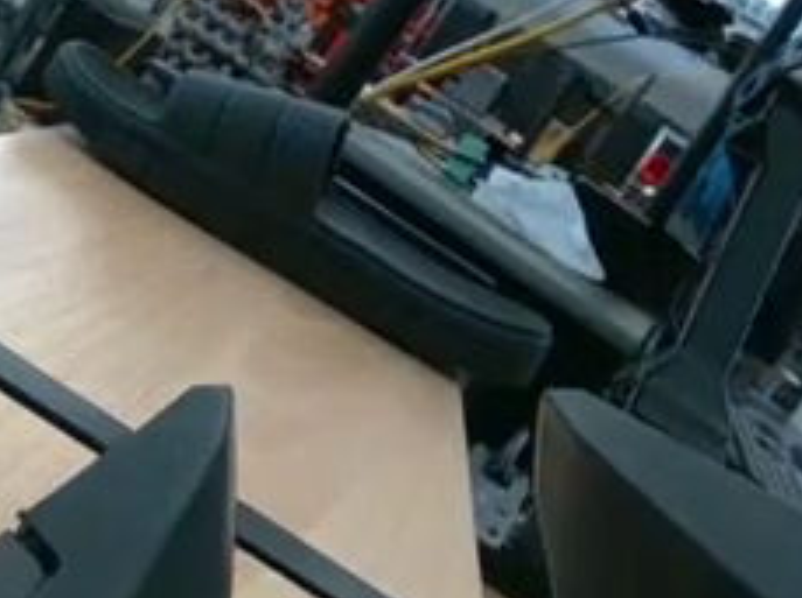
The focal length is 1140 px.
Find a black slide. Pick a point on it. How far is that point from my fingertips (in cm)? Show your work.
Where the fingertips would meet: at (392, 438), depth ≈ 11.0 cm
Black slide: at (225, 145), depth ≈ 44.2 cm
Forward = object depth - fingertip depth = 44.2 - 11.0 = 33.2 cm
Right of the fingertips ≈ -3.4 cm
Down from the fingertips ≈ -5.6 cm
Total distance = √(forward² + right² + down²) = √(33.2² + (-3.4)² + (-5.6)²) = 33.8 cm
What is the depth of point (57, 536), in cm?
7.3
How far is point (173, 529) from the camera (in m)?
0.07
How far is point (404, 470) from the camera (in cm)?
33.5
